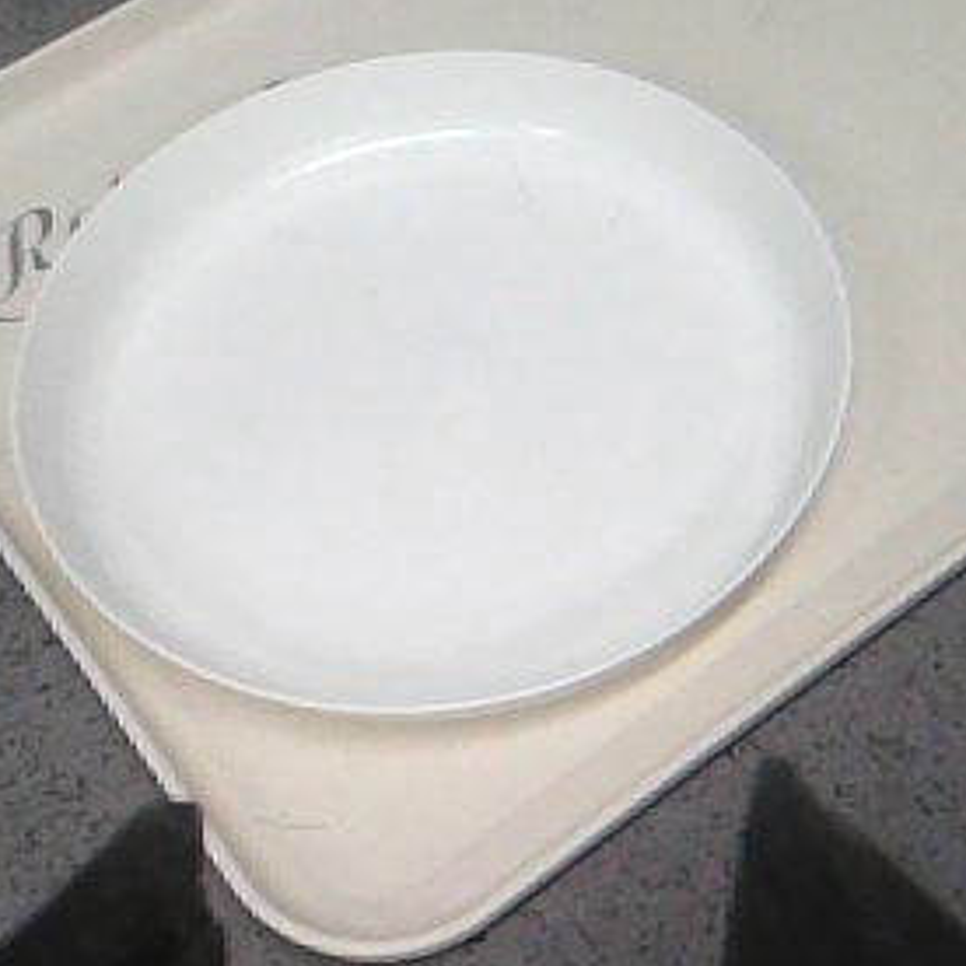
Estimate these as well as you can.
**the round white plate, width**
181 millimetres

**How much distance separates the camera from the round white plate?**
389 millimetres

